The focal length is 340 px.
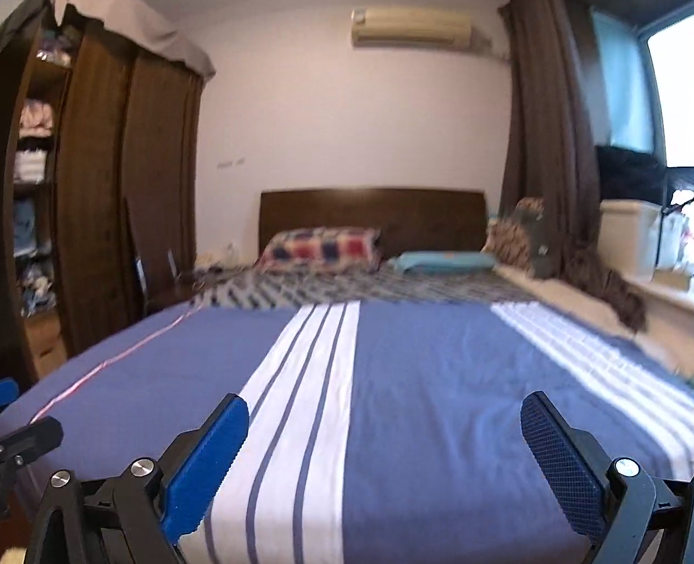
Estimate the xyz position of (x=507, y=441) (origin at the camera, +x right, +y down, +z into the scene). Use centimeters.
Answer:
(21.1, 21.2, 37.8)

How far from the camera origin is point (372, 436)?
417 millimetres

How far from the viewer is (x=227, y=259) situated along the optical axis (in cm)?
231.4

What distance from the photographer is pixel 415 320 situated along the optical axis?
96.4 centimetres

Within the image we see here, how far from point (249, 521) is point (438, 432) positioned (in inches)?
10.49

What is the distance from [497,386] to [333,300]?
776mm

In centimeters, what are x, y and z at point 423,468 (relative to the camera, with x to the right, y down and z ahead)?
(8.5, 21.5, 34.3)

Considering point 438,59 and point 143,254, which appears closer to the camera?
point 143,254

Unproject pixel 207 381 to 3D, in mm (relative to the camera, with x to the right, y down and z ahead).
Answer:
(-276, 188, 603)

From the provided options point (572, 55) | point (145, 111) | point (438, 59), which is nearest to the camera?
point (572, 55)

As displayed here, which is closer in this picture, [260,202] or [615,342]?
[615,342]

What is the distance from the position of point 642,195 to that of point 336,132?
6.037ft

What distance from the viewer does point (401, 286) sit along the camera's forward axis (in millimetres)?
1447

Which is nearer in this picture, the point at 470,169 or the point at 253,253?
the point at 470,169

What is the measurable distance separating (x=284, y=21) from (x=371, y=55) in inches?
29.82

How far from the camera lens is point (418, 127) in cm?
204.8

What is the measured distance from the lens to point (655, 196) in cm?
100.6

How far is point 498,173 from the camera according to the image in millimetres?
2038

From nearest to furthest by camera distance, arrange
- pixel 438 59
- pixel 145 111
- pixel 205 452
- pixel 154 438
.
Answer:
pixel 205 452, pixel 154 438, pixel 145 111, pixel 438 59

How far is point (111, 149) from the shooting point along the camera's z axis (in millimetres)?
1396

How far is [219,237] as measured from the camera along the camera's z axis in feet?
7.577

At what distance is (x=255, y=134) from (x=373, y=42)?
1055mm

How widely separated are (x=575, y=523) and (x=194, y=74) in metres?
2.812
